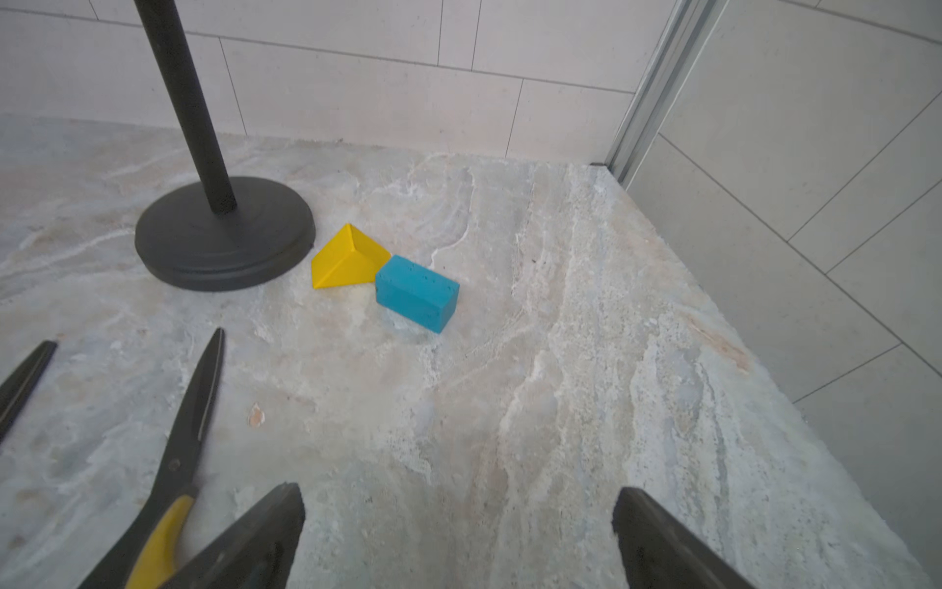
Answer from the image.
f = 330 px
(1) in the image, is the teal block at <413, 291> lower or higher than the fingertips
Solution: higher
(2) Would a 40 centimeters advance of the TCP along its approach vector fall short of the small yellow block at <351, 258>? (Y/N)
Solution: N
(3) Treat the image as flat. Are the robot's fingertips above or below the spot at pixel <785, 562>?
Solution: above
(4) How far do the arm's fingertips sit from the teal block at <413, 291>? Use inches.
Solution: 5.3 inches
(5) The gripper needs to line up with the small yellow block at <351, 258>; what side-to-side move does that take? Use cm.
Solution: left 7.6 centimeters
